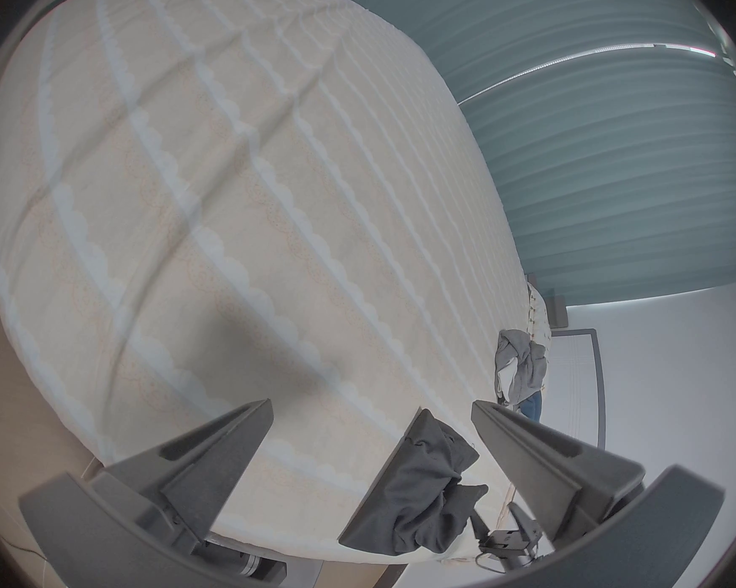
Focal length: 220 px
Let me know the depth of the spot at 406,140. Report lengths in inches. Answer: 13.7in or so.
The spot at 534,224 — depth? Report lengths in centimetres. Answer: Roughly 124.6cm from the viewpoint.
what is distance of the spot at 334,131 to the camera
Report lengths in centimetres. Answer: Roughly 22.6cm.
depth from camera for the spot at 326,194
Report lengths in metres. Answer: Roughly 0.209m.
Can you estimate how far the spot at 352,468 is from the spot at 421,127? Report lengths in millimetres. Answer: It's about 608mm.
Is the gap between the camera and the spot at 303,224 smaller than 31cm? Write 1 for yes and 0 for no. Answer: 1
